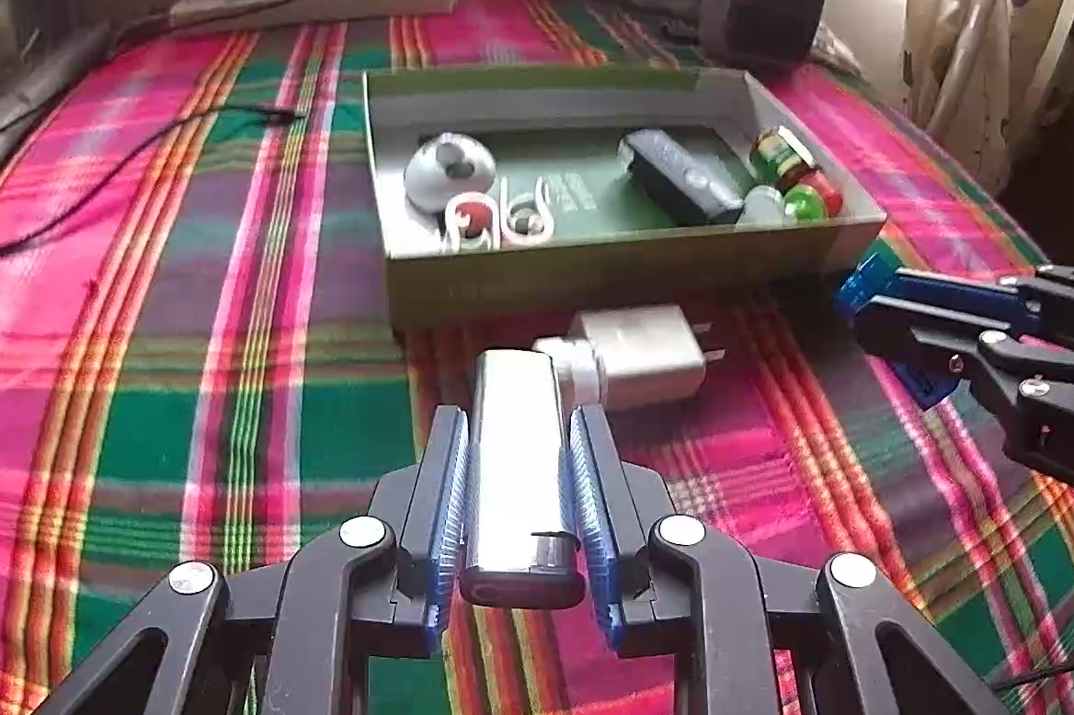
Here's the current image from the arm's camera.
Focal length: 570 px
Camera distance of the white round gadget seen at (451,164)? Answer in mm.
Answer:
Close to 249 mm.
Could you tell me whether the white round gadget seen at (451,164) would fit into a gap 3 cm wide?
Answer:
no
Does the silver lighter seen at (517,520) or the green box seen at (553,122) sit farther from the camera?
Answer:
The green box.
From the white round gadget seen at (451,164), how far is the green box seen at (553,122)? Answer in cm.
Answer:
About 9.8 cm.
